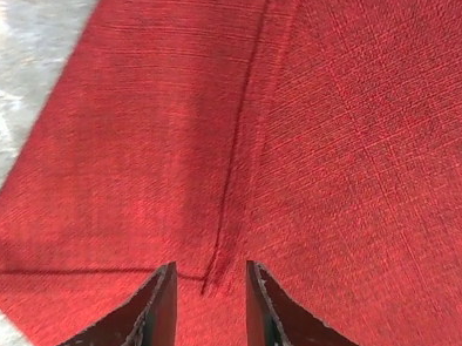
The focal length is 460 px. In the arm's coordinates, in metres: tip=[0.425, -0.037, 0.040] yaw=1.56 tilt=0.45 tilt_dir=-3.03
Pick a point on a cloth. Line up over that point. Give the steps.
Cloth: pixel (345, 110)
Where the gripper would land: (215, 230)
Offset right in the image ≈ 0.045 m
Offset up in the image ≈ 0.046 m
Image right, in the arm's axes = (cos(yaw), sin(yaw)) = (cos(1.56), sin(1.56)) = (0.011, 1.000)
Image up, in the arm's axes = (-sin(yaw), cos(yaw)) = (-1.000, 0.011)
Move = offset right × image right + offset up × image up = 0.045 × (0.011, 1.000) + 0.046 × (-1.000, 0.011) = (-0.046, 0.046) m
New position = tip + move = (0.425, -0.037) + (-0.046, 0.046) = (0.379, 0.009) m
Distance to move = √((-0.046)² + 0.046²) = 0.065 m
Lined up to begin with (within 0.02 m)? 0.065 ≥ 0.02, so no
